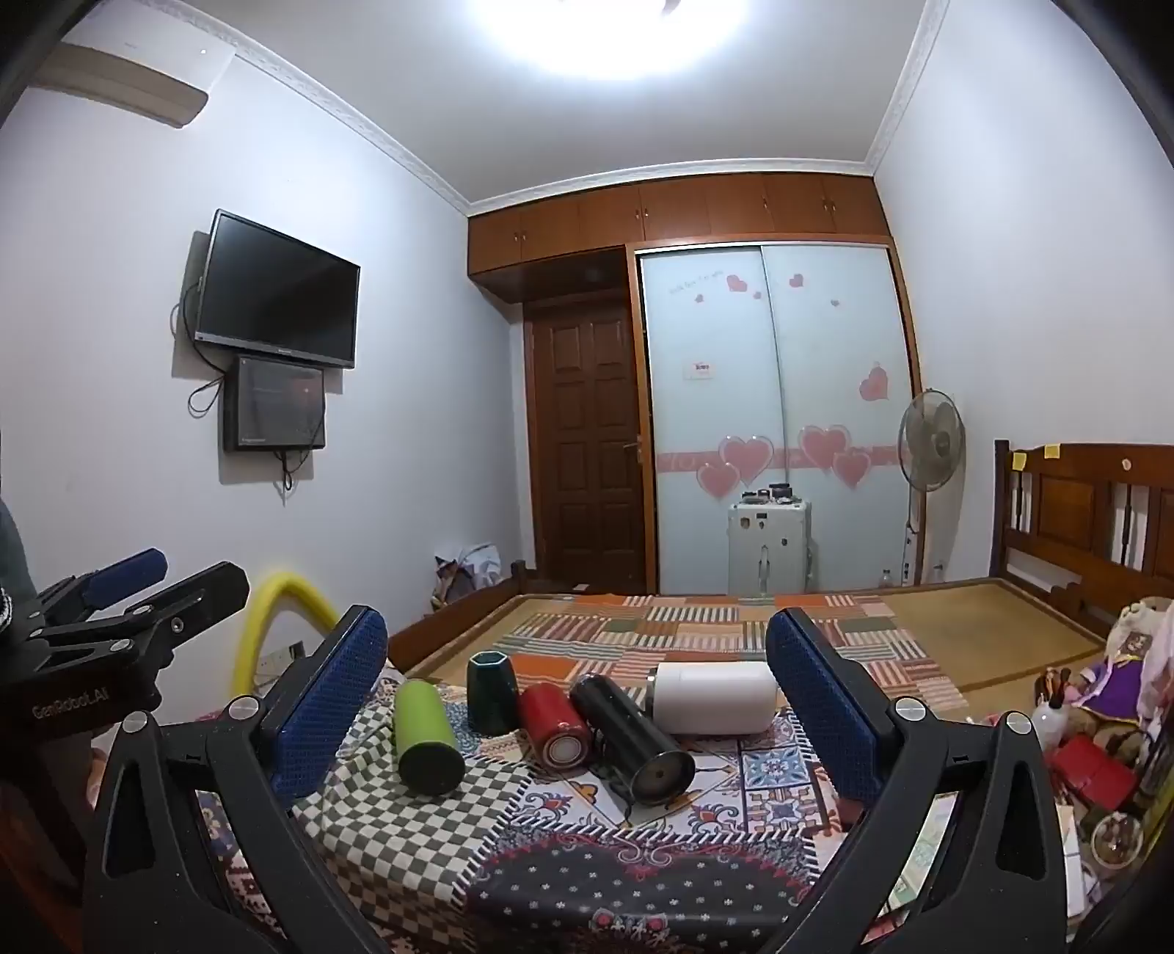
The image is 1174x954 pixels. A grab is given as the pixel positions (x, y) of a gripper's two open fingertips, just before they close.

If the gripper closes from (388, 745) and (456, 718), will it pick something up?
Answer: Yes

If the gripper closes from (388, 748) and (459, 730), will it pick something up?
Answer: Yes

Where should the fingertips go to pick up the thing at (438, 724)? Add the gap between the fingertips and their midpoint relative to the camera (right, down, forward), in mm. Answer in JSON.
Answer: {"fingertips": [[388, 734], [458, 727]], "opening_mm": 78, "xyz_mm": [-162, 263, 419]}

